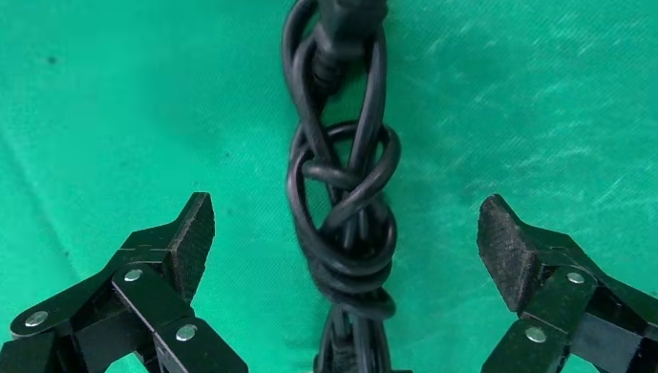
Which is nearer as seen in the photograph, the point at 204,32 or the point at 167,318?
the point at 167,318

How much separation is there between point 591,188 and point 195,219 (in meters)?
0.159

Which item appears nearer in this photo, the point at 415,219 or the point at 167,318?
the point at 167,318

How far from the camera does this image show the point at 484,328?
0.214m

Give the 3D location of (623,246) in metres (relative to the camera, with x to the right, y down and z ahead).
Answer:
(0.128, 0.026, 0.182)

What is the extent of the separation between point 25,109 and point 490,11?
8.23 inches

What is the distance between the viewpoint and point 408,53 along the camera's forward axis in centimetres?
16.2

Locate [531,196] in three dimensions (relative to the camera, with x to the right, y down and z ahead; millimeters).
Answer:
(87, 4, 179)

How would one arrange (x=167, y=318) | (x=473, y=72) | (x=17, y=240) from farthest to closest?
(x=17, y=240) → (x=473, y=72) → (x=167, y=318)

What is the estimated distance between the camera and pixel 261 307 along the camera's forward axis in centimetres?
22.5

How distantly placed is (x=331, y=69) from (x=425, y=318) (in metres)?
0.137

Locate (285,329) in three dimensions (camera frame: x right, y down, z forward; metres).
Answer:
(-0.024, 0.079, 0.229)

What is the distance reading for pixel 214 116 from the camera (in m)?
0.180

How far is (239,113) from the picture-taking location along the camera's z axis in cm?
17.8

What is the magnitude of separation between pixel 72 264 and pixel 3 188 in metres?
0.053

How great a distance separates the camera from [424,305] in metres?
0.212

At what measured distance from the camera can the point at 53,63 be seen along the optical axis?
18.0 cm

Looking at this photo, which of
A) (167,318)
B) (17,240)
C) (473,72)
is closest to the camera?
(167,318)

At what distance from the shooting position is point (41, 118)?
193 millimetres

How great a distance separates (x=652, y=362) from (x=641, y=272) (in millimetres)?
114

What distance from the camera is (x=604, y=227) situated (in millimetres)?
180

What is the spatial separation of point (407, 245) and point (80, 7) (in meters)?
0.176
